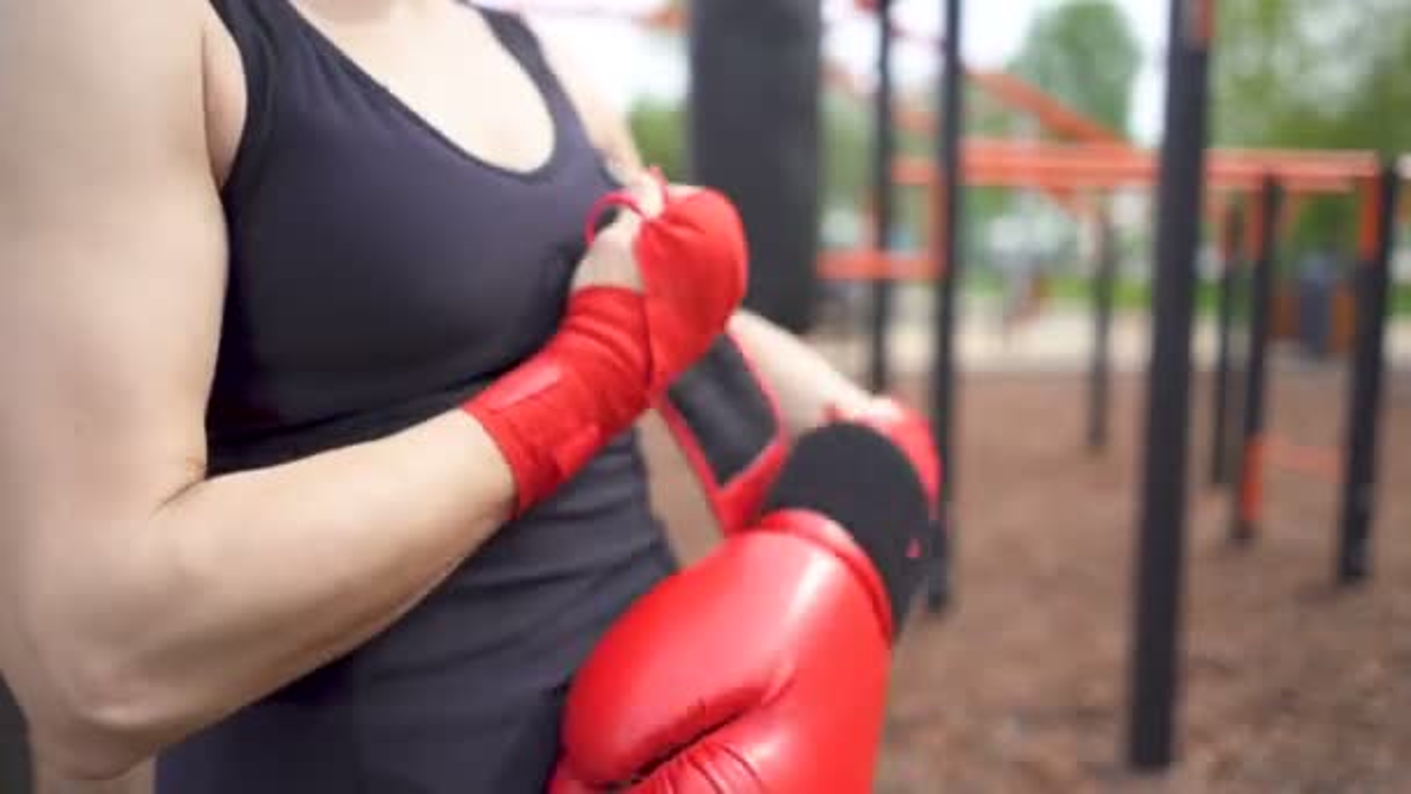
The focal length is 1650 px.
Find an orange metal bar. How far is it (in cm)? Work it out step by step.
Position in the image: (1133, 168)
Edges: (896, 163), (1375, 172)
Span in pixels = sqrt((1375 - 896)^2 + (172 - 163)^2) = 479 px
Physical span: about 115.8 cm
Distance = focal length * physical span / span in pixels = 1650 * 115.8 / 479 = 398.9 cm
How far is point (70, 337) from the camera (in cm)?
86.9
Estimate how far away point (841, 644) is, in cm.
106.6
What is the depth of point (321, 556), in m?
0.91
